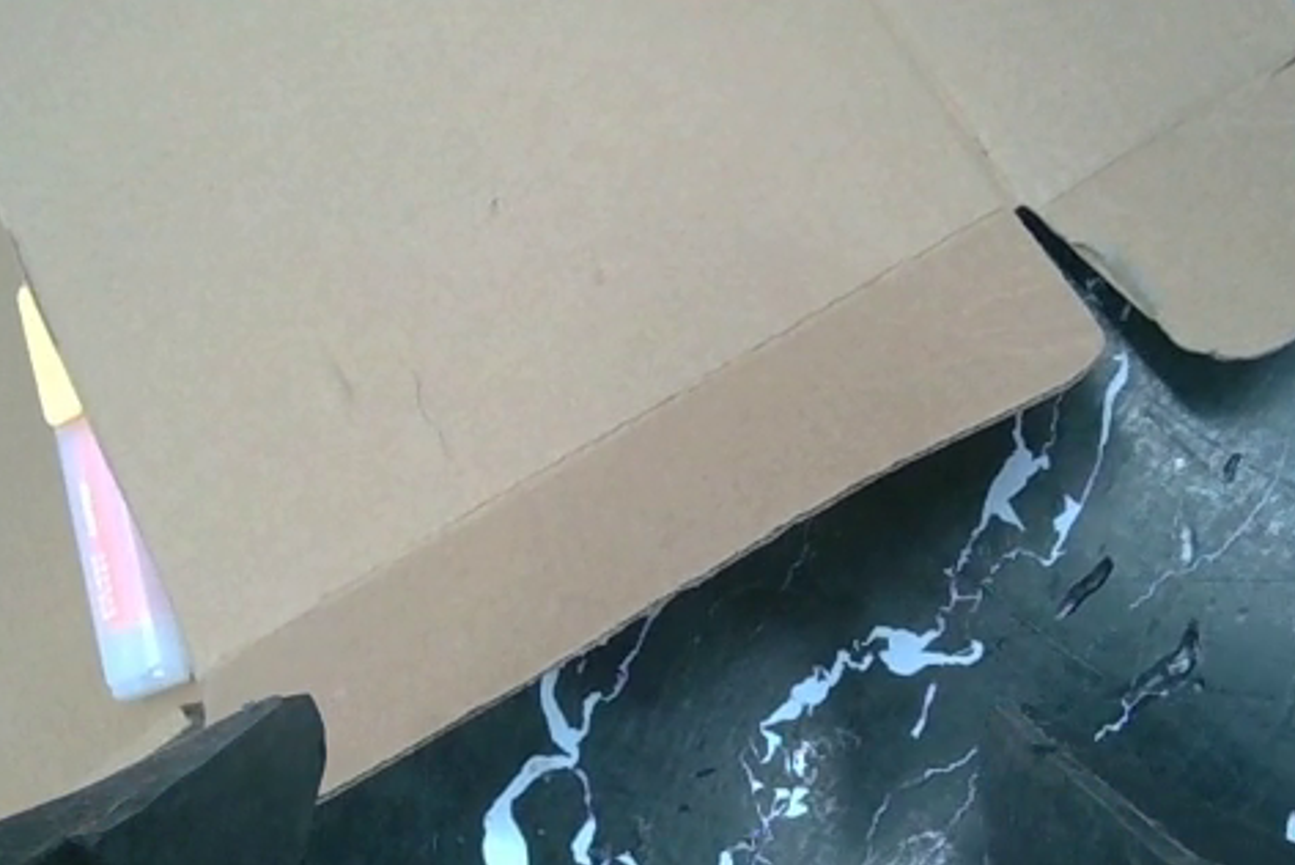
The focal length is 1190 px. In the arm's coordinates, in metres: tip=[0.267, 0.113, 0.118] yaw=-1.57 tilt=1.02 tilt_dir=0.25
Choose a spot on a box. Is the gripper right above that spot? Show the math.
Box: pixel (500, 218)
Spot straight below the gripper: (849, 717)
Gap right in the image ≈ -0.058 m
Gap up in the image ≈ 0.099 m
Image right, in the arm's axes = (cos(yaw), sin(yaw)) = (cos(-1.57), sin(-1.57)) = (0.001, -1.000)
Image up, in the arm's axes = (-sin(yaw), cos(yaw)) = (1.000, 0.001)
Move = gap right × image right + gap up × image up = -0.058 × (0.001, -1.000) + 0.099 × (1.000, 0.001) = (0.099, 0.058) m
Goal = tip + move = (0.267, 0.113) + (0.099, 0.058) = (0.366, 0.171) m
Distance to move = √(0.099² + 0.058²) = 0.115 m
Lined up (within 0.02 m)? 0.115 ≥ 0.02, so no
